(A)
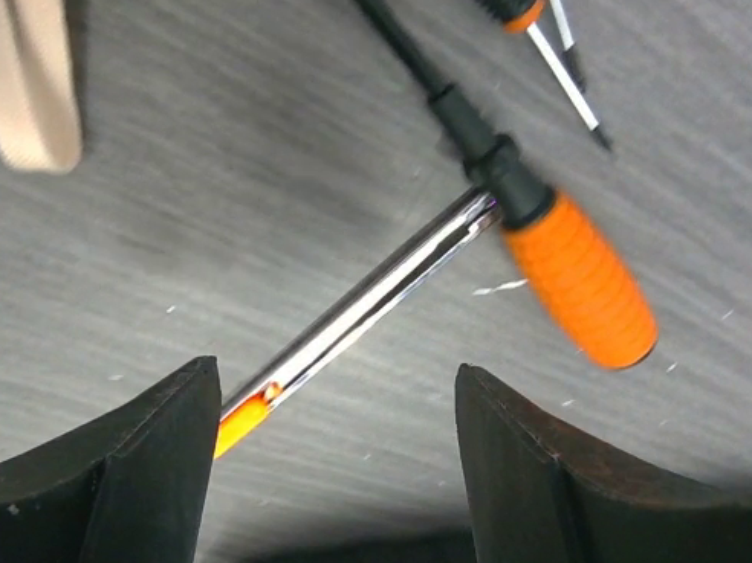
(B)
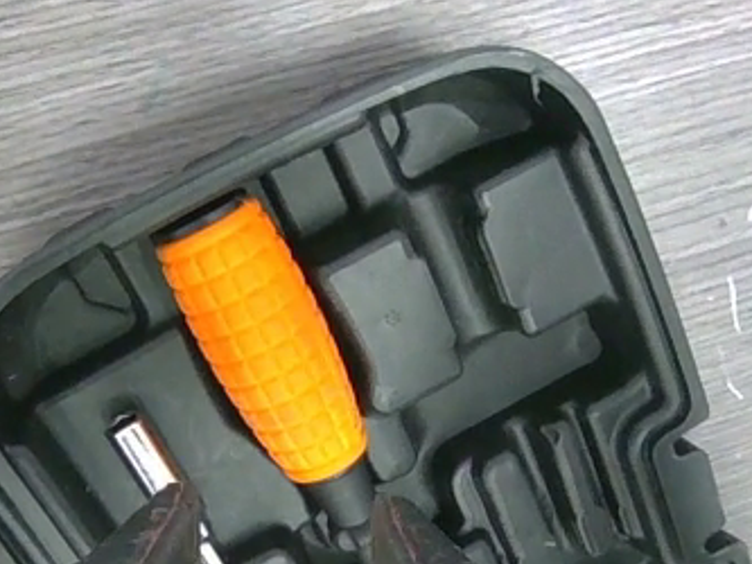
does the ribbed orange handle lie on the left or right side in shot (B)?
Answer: left
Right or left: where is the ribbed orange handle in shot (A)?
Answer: right
